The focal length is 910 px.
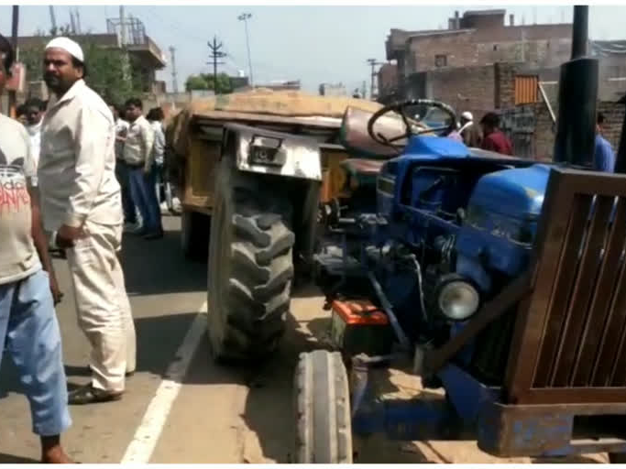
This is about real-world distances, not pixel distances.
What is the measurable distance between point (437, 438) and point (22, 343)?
178cm

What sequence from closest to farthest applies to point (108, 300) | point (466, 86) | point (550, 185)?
point (550, 185)
point (108, 300)
point (466, 86)

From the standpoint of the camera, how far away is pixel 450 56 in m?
51.9

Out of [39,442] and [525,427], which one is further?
[39,442]

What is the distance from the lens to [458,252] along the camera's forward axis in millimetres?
3647

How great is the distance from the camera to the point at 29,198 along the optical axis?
3906mm

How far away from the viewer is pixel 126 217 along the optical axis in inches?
493

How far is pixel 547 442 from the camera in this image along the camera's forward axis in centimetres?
295

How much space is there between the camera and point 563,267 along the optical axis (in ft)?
9.39

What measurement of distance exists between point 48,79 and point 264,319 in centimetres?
172

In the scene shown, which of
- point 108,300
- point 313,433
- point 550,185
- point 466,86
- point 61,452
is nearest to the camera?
point 550,185

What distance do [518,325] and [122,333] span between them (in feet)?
8.97

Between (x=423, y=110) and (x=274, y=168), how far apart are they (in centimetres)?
619

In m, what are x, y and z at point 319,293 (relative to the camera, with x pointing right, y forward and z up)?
(0.05, 7.82, -0.51)

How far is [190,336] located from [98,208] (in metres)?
1.78

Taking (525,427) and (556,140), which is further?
(556,140)

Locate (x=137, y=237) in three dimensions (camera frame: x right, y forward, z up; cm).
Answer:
(-217, 1133, -4)

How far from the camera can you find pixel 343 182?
21.6ft

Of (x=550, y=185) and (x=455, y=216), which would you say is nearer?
(x=550, y=185)

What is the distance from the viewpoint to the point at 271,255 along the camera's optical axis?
494cm

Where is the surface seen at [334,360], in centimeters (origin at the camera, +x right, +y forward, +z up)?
(9, 370, -51)

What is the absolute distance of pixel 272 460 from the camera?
4253 mm

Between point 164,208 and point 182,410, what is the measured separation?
413 inches
